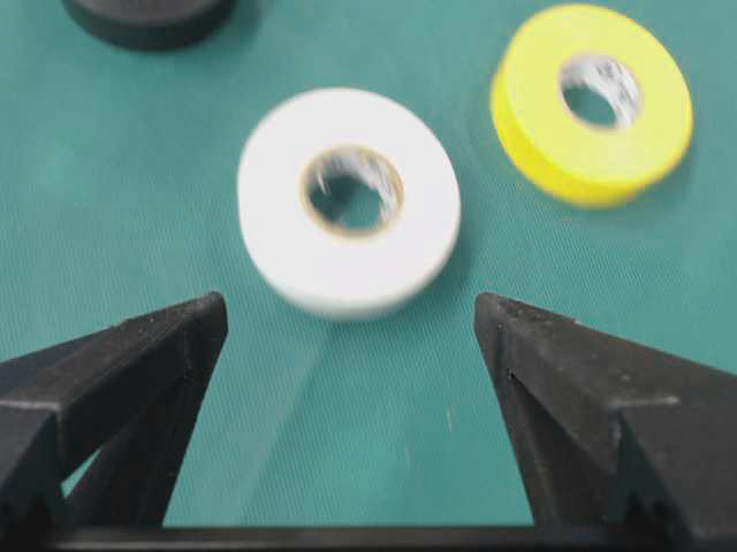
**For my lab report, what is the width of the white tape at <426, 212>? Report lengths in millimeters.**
77

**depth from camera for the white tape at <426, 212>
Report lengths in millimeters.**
260

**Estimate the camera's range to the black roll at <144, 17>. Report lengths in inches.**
10.5

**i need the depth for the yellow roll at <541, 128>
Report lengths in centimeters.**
28.0

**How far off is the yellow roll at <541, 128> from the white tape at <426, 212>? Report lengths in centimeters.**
5.9

